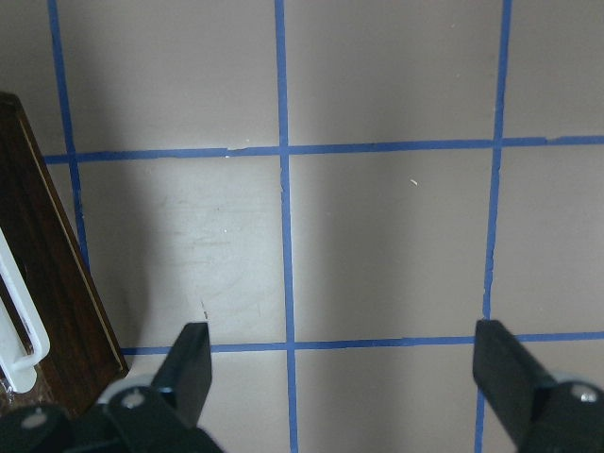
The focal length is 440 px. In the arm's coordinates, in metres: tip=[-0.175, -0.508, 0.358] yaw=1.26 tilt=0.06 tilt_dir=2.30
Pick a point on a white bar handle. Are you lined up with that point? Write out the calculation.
White bar handle: pixel (17, 363)
Spot straight below the gripper: (318, 212)
Offset right in the picture ≈ -0.244 m
Offset up in the picture ≈ -0.096 m
Picture right, in the arm's axes = (cos(yaw), sin(yaw)) = (cos(1.26), sin(1.26)) = (0.306, 0.952)
Picture up, in the arm's axes = (-sin(yaw), cos(yaw)) = (-0.952, 0.306)
Move = offset right · picture right + offset up · picture up = -0.244 · (0.306, 0.952) + (-0.096) · (-0.952, 0.306) = (0.017, -0.262) m
Goal = tip + move = (-0.175, -0.508) + (0.017, -0.262) = (-0.158, -0.770) m
Length of the move = √(0.017² + (-0.262)²) = 0.263 m
Lined up (within 0.02 m)? 0.263 ≥ 0.02, so no
